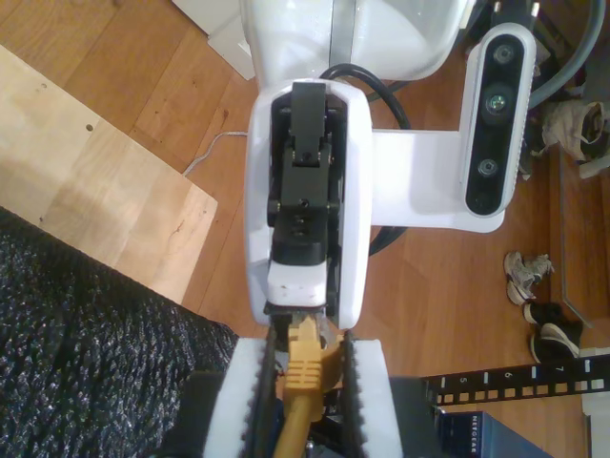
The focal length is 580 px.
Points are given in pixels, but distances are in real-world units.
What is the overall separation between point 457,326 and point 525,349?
2.034ft

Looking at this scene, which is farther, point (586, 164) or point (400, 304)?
point (586, 164)

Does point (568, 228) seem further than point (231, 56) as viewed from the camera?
Yes

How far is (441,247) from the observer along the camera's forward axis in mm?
2691

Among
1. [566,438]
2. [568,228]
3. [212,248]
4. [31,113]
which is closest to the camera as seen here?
[31,113]

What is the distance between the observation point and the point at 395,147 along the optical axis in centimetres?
33.1

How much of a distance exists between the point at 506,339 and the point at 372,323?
3.363 ft

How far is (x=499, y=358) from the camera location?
2786mm

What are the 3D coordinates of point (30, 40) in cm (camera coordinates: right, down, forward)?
(-73.9, -49.0, 153.9)

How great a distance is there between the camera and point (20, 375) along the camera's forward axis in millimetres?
452

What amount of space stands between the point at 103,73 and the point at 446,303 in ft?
5.557

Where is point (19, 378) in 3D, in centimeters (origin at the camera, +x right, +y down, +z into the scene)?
(-22.6, 11.7, 45.2)

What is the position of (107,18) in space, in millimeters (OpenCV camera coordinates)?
(-605, -615, 1729)

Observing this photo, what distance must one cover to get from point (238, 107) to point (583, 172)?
9.135ft

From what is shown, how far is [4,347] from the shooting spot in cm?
44.8

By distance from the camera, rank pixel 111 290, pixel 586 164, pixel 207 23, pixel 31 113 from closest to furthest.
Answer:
1. pixel 111 290
2. pixel 31 113
3. pixel 207 23
4. pixel 586 164

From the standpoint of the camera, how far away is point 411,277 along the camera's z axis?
2.449m

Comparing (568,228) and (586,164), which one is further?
(586,164)

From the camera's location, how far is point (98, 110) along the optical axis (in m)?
1.632

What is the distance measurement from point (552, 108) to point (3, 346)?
399.3 cm

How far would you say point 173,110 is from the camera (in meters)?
1.814

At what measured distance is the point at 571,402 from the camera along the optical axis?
3.127 m

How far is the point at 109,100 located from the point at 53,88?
42.16 inches
